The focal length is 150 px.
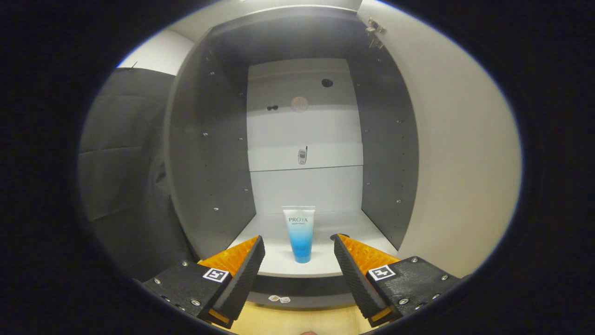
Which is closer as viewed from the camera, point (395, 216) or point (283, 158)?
point (395, 216)

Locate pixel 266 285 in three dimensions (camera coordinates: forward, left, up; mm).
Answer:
(175, 56, -208)

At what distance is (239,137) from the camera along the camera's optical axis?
0.38 metres

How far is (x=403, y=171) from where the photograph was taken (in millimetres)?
209

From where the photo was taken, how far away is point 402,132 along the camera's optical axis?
0.20 m

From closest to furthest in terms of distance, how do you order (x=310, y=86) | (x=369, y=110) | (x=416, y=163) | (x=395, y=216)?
(x=416, y=163) < (x=395, y=216) < (x=369, y=110) < (x=310, y=86)

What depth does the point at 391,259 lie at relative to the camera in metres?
0.08

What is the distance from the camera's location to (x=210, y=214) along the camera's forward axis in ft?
0.77

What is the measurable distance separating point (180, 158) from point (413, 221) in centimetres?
35.1

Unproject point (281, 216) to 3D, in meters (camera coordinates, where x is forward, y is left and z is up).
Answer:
(0.439, 0.058, -0.148)

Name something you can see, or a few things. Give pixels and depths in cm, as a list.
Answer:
- cabinet [209, 153]: 24.9 cm

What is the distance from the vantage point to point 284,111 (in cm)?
41.9

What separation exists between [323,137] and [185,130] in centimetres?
34.5

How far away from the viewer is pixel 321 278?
0.19m

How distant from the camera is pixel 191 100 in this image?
0.577 feet

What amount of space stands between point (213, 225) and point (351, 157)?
39.5cm

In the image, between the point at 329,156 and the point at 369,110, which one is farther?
the point at 329,156

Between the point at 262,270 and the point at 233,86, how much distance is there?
0.49 m
